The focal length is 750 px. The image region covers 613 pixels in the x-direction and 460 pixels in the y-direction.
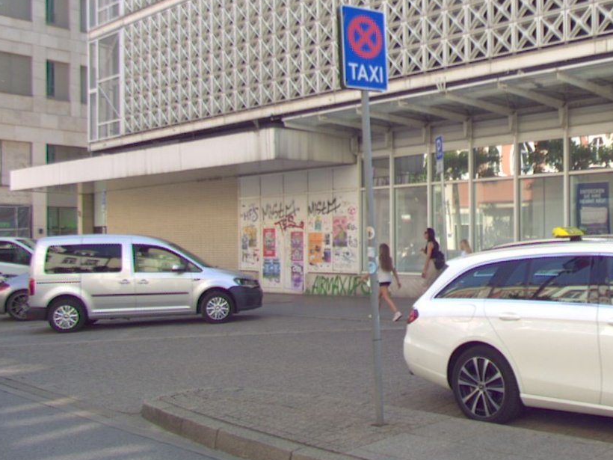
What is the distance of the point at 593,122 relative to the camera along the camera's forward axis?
14691 mm

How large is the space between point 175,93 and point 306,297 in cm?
859

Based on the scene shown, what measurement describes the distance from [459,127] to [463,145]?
17.4 inches

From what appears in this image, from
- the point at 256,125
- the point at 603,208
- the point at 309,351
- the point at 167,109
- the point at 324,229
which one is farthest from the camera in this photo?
the point at 167,109

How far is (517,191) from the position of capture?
18.7 meters

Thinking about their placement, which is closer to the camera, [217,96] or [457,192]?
[457,192]

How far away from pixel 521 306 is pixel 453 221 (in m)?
14.8

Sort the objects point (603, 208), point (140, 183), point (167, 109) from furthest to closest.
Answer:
point (140, 183) → point (167, 109) → point (603, 208)

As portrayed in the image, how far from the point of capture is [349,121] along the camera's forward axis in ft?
59.9

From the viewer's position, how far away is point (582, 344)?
5286 mm

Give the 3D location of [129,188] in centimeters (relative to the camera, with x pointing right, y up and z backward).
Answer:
(-649, 151, -2976)

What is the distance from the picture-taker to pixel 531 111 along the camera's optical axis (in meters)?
15.9

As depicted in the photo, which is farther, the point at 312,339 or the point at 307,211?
the point at 307,211

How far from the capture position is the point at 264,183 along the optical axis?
23.4 metres

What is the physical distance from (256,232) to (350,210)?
436 cm

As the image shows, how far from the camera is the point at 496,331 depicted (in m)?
5.92

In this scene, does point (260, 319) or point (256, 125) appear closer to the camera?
point (260, 319)

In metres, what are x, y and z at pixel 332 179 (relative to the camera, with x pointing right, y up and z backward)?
(0.77, 1.37, -20.96)

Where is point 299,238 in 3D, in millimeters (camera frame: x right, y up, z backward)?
(-150, -245, -22087)

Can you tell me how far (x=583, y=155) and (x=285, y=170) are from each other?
30.8 feet

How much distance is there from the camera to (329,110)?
17313 mm

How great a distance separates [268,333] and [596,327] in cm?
817

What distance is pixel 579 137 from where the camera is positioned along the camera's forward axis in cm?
1520
